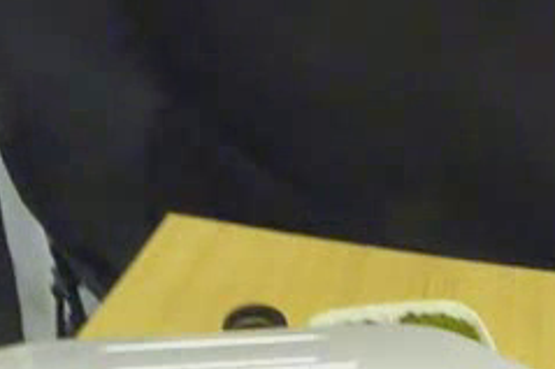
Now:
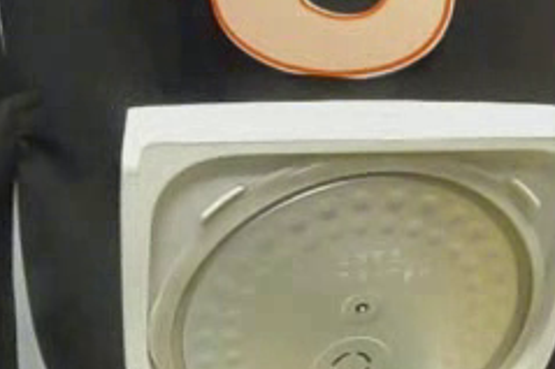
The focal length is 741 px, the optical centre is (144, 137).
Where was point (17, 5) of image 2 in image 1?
out of view
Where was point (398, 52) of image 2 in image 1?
out of view
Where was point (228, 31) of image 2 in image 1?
out of view
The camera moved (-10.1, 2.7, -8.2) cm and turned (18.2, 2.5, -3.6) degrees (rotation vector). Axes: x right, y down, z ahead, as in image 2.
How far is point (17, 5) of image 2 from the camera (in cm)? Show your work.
Match in image 1: out of view, so can't triangulate
Estimated depth ~ 101.4 cm
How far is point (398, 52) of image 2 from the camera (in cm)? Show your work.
Match in image 1: out of view, so can't triangulate
Estimated depth ~ 77.5 cm
